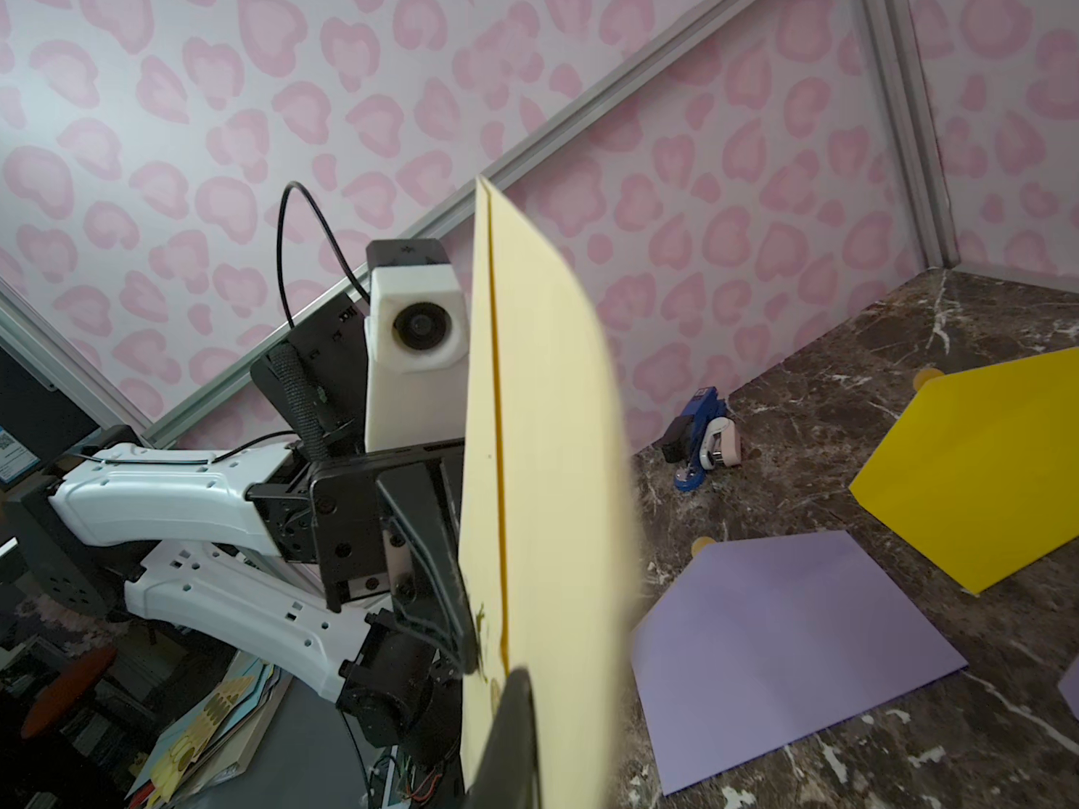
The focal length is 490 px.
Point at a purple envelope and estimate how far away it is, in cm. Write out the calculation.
Pixel: (781, 637)
Edge pixels: (638, 691), (893, 583)
Apparent span = √((893 − 638)² + (691 − 583)²) = 277 px
Real span ≈ 22.0 cm
Distance from the camera = focal length × real span / apparent span = 490 × 22.0 / 277 = 38.9 cm
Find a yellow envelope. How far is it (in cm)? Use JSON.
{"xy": [1028, 446], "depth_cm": 39.3}
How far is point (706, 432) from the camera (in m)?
0.604
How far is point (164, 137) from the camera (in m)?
0.557
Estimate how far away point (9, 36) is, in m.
0.511
